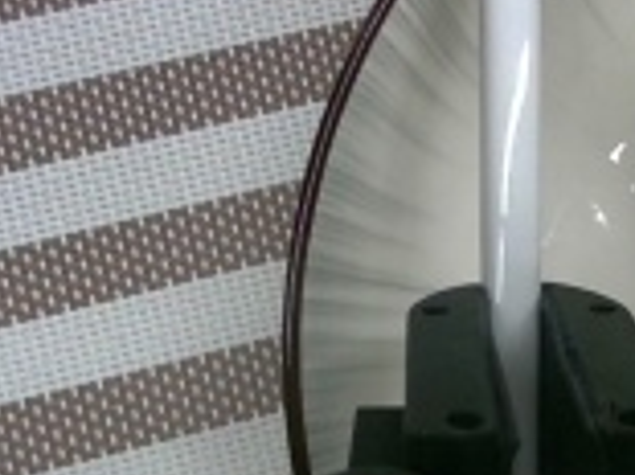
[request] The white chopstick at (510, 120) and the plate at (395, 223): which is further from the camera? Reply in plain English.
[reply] The plate is deeper.
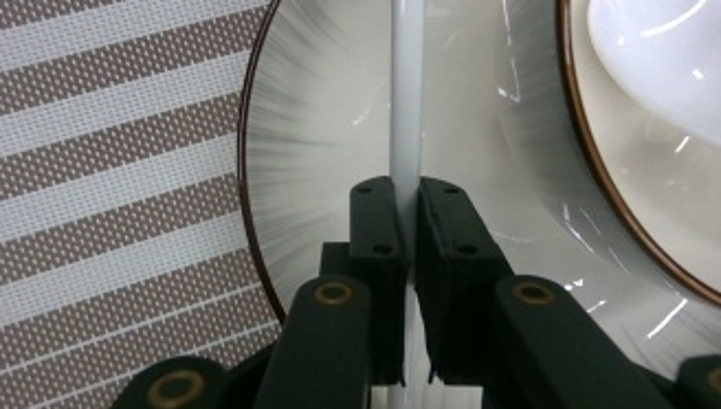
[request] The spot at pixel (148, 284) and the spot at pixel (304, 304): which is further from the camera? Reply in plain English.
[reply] The spot at pixel (148, 284) is deeper.
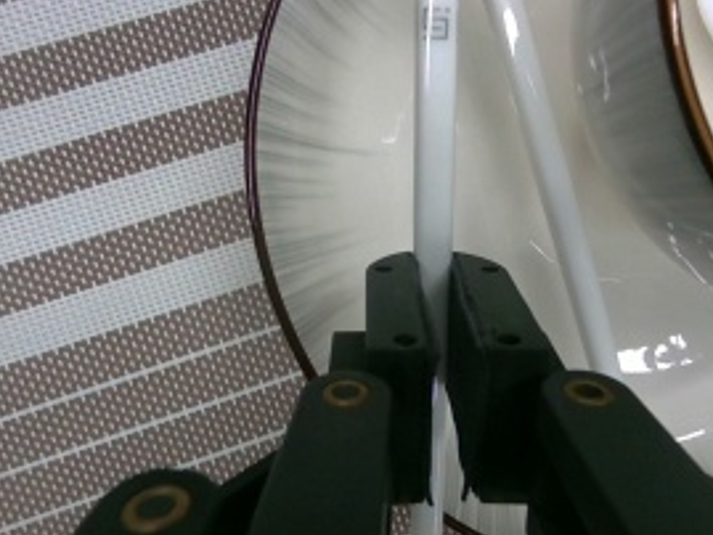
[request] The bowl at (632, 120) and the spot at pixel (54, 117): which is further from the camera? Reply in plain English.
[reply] The spot at pixel (54, 117) is deeper.
